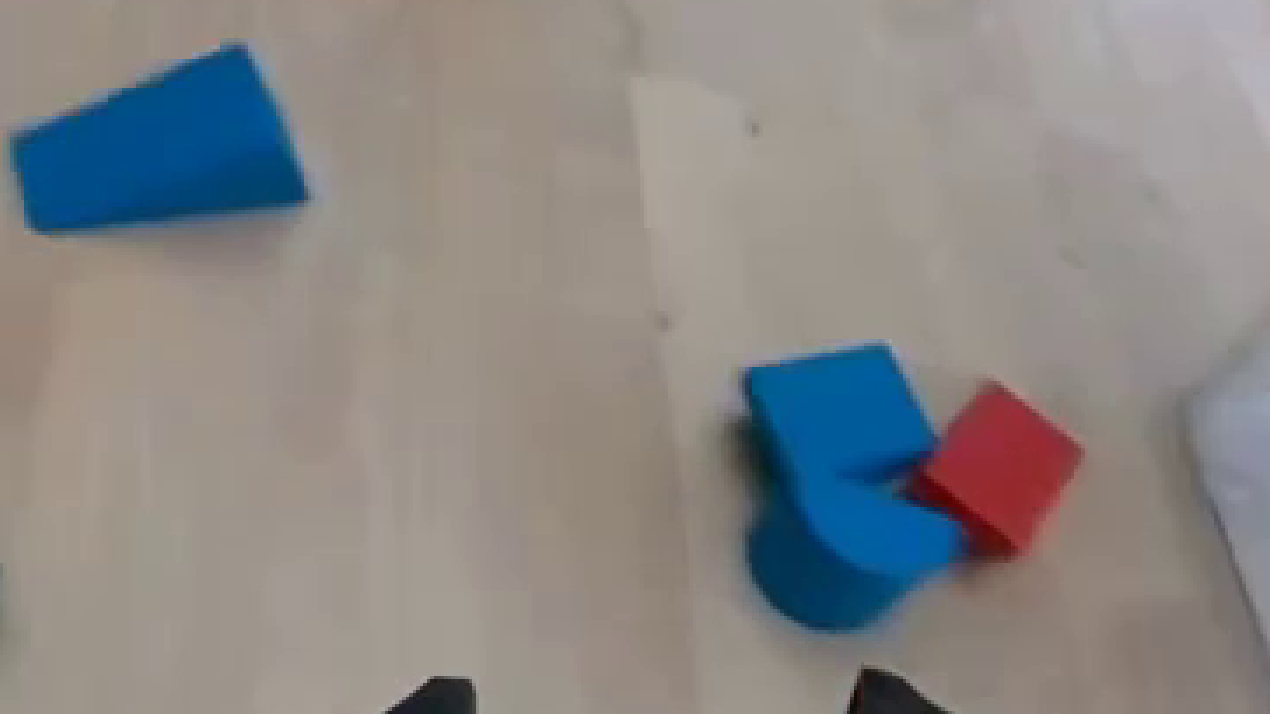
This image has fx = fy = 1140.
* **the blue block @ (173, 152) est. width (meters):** 0.031
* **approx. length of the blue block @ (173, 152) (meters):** 0.061
